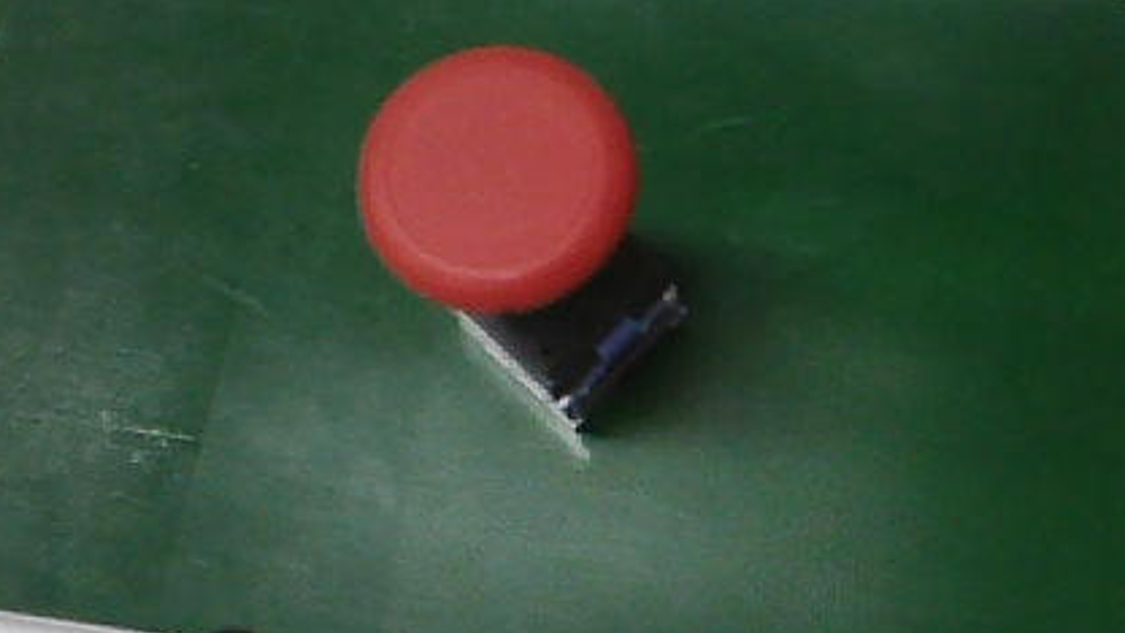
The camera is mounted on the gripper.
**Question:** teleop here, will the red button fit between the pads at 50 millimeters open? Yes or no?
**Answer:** yes

